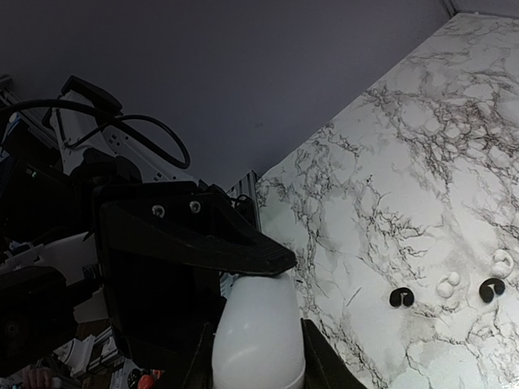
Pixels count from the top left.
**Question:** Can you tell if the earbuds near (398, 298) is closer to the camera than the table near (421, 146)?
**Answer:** yes

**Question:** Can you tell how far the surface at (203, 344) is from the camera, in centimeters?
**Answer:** 7.8 cm

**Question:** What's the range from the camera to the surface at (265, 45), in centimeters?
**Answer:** 58.0 cm

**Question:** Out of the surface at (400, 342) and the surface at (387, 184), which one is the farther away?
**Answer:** the surface at (387, 184)

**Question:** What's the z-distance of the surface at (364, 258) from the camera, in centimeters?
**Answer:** 32.7 cm

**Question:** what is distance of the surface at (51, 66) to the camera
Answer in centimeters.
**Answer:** 54.9 cm

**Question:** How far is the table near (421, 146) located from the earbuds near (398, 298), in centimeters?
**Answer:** 23.2 cm

